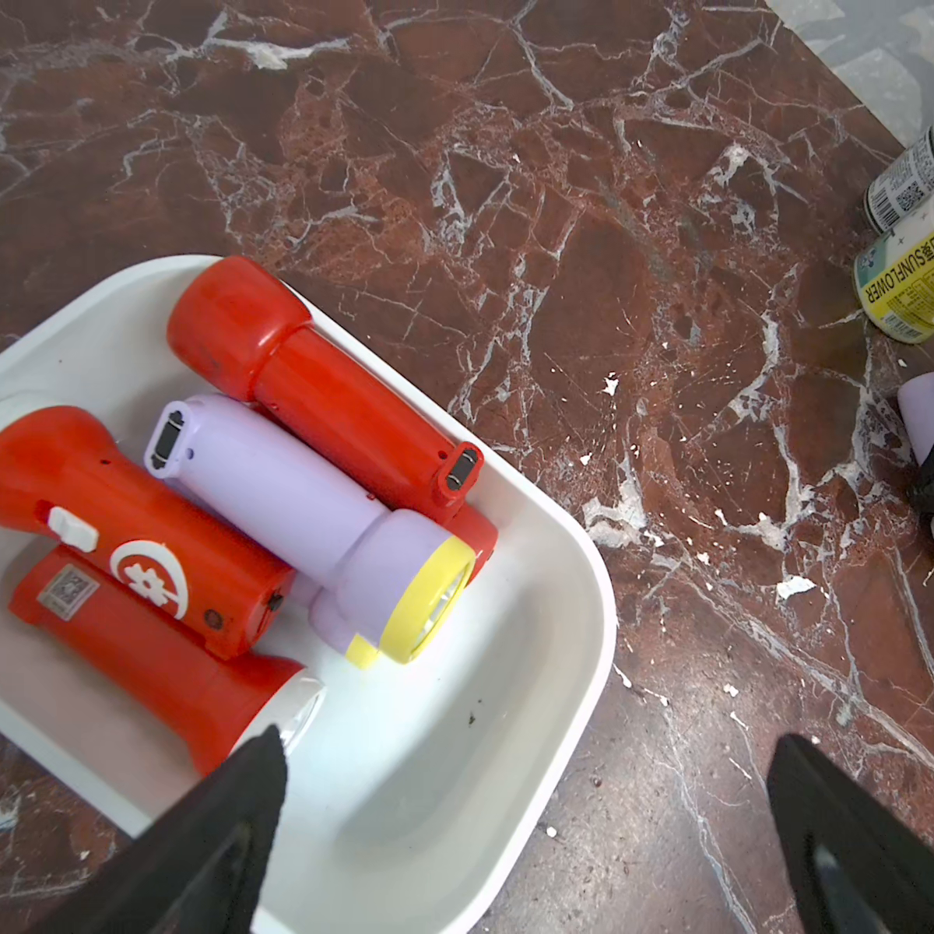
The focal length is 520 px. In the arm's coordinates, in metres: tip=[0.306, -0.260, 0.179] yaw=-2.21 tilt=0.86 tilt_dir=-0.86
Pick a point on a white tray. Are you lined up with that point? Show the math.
White tray: pixel (428, 769)
Where the gripper would land, going straight down: (439, 709)
Error right in the picture ~ -0.004 m
Error up in the picture ~ -0.023 m
Picture right, in the arm's axes = (cos(yaw), sin(yaw)) = (cos(-2.21), sin(-2.21)) = (-0.597, -0.803)
Picture up, in the arm's axes = (-sin(yaw), cos(yaw)) = (0.803, -0.597)
Move = error right * picture right + error up * picture up = -0.004 * (-0.597, -0.803) + (-0.023) * (0.803, -0.597) = (-0.016, 0.017) m
Goal = tip + move = (0.306, -0.260) + (-0.016, 0.017) = (0.290, -0.243) m
Distance to move = sqrt((-0.016)**2 + 0.017**2) = 0.023 m
Lined up (within 0.02 m)? 0.023 >= 0.02, so no
